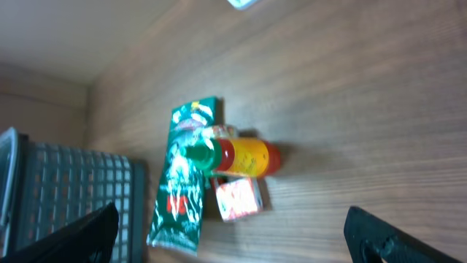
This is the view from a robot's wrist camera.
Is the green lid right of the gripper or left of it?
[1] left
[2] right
1
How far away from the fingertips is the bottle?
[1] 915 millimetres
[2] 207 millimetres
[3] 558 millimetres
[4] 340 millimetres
2
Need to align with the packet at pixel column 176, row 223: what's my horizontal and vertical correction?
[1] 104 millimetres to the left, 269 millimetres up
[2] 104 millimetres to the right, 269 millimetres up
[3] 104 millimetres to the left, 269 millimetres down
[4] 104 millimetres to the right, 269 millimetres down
3
